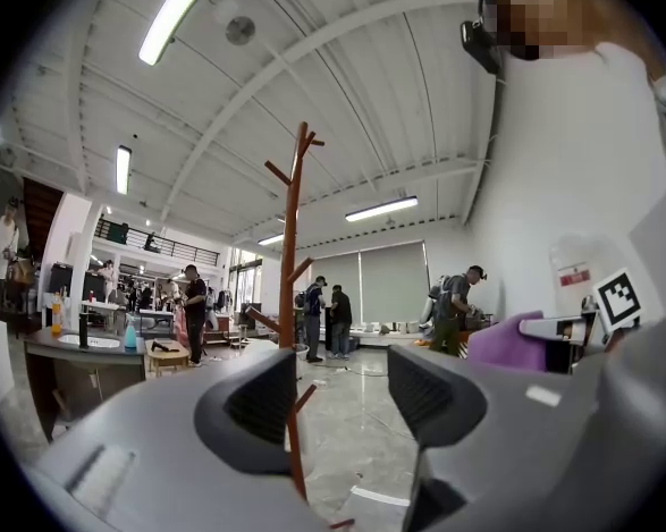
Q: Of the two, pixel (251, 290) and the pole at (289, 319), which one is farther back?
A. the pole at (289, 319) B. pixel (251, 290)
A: B. pixel (251, 290)
